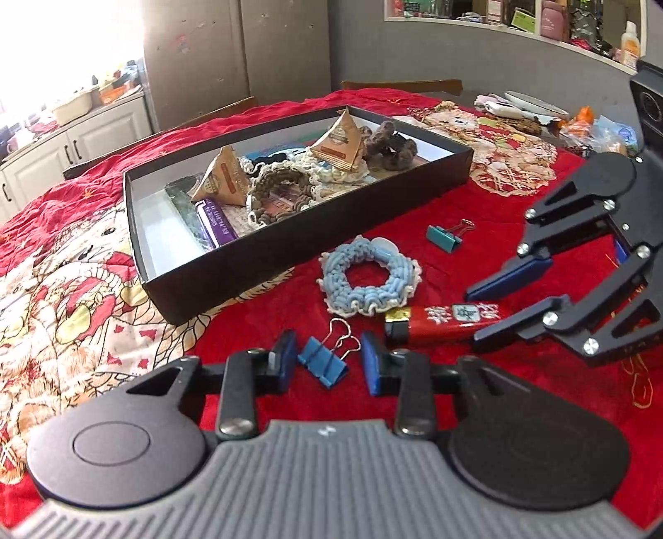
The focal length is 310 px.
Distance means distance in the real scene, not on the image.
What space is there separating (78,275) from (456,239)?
33.3 cm

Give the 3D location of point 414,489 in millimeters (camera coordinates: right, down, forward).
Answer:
(13, 35, 37)

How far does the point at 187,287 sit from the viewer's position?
16.9 centimetres

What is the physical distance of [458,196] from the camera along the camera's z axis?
0.931 ft

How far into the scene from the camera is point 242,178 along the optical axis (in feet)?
0.866

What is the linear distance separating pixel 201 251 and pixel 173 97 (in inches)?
47.25

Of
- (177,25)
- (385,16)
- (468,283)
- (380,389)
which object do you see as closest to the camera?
(380,389)

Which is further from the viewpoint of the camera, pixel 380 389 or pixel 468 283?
pixel 468 283

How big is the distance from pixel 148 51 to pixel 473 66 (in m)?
1.259

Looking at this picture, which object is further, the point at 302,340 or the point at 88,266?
the point at 88,266

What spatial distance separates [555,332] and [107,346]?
0.860 feet

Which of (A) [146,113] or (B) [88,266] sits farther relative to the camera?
(A) [146,113]

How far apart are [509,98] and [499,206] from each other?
68.2 centimetres

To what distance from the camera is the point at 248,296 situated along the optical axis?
0.197 meters

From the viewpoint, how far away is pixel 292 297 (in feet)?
0.642

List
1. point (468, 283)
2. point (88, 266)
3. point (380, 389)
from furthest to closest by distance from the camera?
point (88, 266)
point (468, 283)
point (380, 389)

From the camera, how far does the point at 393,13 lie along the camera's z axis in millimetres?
1003

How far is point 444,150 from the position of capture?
31.3 centimetres

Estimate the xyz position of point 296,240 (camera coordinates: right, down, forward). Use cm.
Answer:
(-2.1, -1.5, 20.4)

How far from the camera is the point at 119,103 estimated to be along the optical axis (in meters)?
1.135

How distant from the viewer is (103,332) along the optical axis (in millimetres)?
170

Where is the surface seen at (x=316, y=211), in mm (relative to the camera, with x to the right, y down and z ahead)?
(-8, -34, 199)

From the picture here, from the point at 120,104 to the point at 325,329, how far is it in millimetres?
1659
